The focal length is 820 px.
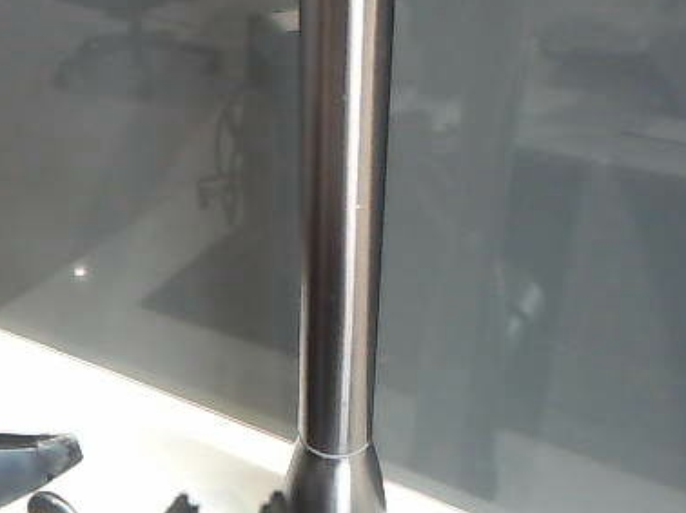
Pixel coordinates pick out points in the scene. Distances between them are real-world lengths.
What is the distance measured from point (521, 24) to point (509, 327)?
4.41 inches

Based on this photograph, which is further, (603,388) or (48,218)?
(48,218)

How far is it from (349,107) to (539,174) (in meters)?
0.097

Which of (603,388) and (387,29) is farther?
(603,388)

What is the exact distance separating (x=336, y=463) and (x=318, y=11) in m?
0.144

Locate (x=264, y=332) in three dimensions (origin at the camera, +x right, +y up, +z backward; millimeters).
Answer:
(-35, -34, -368)

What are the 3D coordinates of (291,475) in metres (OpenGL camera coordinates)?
(-0.017, -0.073, -0.278)

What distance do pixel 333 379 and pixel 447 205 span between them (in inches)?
3.28

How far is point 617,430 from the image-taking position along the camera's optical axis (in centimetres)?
30.8

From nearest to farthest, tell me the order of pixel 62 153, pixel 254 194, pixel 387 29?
pixel 387 29 → pixel 254 194 → pixel 62 153

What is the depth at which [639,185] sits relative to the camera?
0.262 meters

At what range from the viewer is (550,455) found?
12.87 inches

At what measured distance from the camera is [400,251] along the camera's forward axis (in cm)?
31.5

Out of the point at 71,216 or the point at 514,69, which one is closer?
the point at 514,69

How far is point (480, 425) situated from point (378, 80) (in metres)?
0.181

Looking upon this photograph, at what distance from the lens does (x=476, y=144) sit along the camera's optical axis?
0.917 feet

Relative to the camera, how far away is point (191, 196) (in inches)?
13.80

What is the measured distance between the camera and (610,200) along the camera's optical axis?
0.268m

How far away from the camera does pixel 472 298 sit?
0.310m

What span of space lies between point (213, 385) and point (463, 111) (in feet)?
0.641

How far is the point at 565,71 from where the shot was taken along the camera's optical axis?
0.834 ft

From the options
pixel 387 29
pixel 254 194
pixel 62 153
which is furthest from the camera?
pixel 62 153

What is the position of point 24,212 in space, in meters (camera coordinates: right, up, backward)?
(-0.158, 0.022, -0.404)
